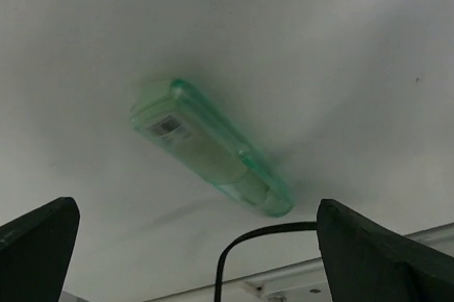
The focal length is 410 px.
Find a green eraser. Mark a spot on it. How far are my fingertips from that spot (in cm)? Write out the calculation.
Where the fingertips would meet: at (195, 205), depth ≈ 14.9 cm
Green eraser: at (208, 148), depth ≈ 15.0 cm
Forward = object depth - fingertip depth = 15.0 - 14.9 = 0.1 cm
Right of the fingertips ≈ 0.5 cm
Down from the fingertips ≈ -2.1 cm
Distance = sqrt(forward^2 + right^2 + down^2) = sqrt(0.1^2 + 0.5^2 + (-2.1)^2) = 2.2 cm
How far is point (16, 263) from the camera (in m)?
0.103
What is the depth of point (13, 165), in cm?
19.5
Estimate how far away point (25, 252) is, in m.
0.108
